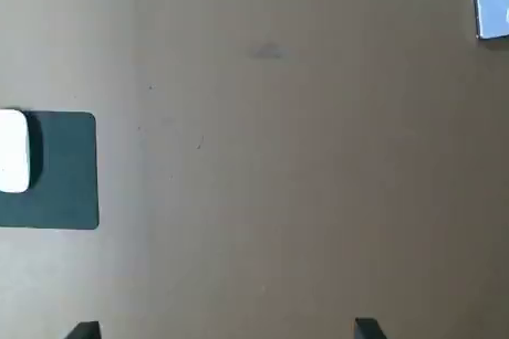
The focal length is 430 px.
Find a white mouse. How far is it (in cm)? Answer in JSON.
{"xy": [6, 135], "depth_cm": 56.9}
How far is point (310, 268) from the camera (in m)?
0.598
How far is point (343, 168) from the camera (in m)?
0.578
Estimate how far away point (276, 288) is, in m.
0.604
